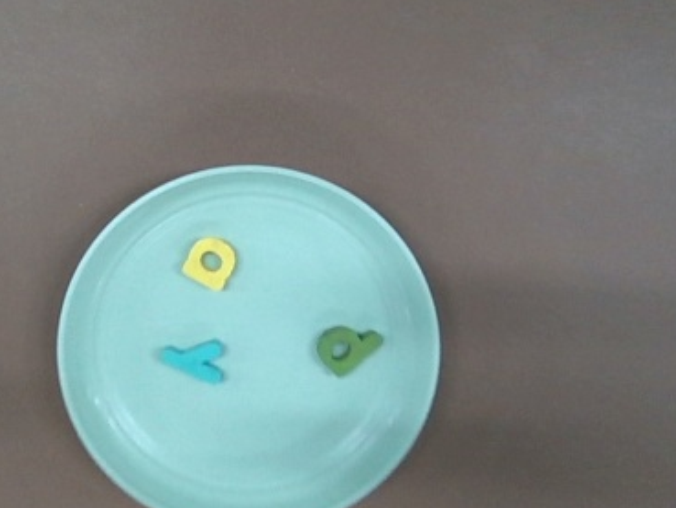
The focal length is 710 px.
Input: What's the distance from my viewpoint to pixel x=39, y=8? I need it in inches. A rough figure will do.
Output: 14 inches.
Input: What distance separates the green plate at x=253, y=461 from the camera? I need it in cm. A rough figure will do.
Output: 39 centimetres.
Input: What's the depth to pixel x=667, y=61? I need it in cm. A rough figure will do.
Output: 39 centimetres.
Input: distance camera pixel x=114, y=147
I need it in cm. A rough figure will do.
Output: 36 centimetres.
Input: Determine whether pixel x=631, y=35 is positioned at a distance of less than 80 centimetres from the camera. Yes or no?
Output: Yes.
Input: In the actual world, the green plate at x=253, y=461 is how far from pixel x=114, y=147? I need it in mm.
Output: 187 millimetres.
